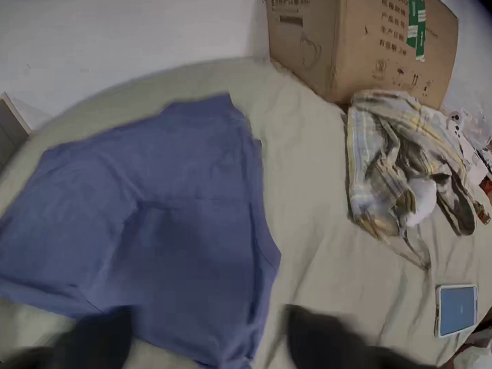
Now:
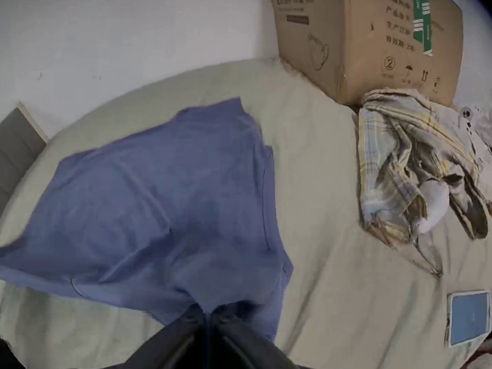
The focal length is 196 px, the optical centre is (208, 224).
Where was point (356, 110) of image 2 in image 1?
[345, 109]
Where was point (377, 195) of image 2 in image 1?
[366, 189]
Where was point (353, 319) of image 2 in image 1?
[345, 309]
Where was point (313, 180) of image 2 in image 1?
[302, 173]
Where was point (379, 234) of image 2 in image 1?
[367, 226]
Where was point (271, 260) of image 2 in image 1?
[261, 251]
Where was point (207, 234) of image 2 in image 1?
[195, 224]
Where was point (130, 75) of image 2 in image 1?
[119, 68]
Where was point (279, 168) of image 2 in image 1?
[268, 161]
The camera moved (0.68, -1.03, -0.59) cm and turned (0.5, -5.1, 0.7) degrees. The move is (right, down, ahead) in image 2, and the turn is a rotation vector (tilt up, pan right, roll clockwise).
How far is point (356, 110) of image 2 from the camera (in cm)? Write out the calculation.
Match in image 1: (345, 109)
Lens distortion: too large to triangulate
Depth ≈ 34.8 cm
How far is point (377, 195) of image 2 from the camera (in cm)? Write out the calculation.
Match in image 1: (366, 189)
Lens distortion: too large to triangulate
Depth ≈ 21.3 cm
